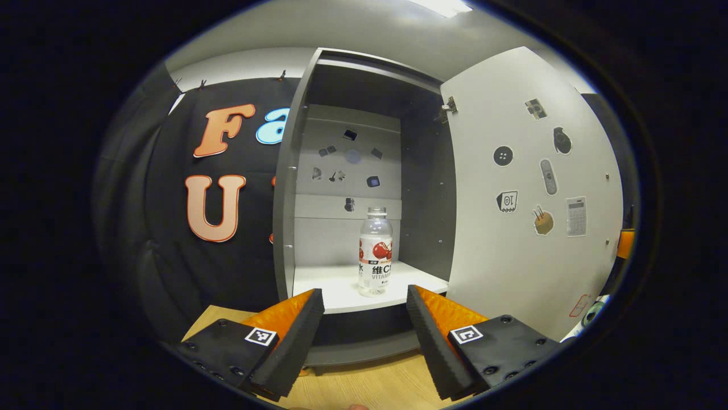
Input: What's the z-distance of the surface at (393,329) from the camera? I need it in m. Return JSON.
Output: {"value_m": 0.40}
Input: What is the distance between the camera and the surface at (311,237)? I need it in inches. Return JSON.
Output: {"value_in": 21}
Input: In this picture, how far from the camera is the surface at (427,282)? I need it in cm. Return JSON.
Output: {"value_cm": 39}
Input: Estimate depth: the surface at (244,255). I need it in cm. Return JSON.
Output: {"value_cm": 59}
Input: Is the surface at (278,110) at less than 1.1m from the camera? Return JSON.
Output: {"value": true}
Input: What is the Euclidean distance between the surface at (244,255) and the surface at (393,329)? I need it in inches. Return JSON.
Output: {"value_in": 24}
